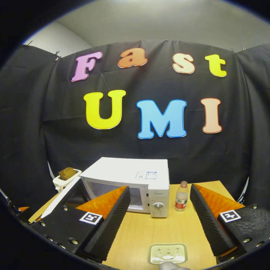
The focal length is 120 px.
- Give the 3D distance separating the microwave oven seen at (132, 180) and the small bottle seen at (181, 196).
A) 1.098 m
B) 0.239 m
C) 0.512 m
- B) 0.239 m
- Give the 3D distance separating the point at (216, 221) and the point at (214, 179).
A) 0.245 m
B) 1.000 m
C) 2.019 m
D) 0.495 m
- B) 1.000 m
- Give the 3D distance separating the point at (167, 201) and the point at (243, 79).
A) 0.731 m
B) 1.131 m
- B) 1.131 m
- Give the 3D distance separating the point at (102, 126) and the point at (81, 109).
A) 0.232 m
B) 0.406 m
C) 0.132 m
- A) 0.232 m
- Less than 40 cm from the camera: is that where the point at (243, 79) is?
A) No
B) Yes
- A) No
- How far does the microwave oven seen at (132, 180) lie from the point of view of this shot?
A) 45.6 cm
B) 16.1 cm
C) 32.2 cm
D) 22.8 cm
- A) 45.6 cm
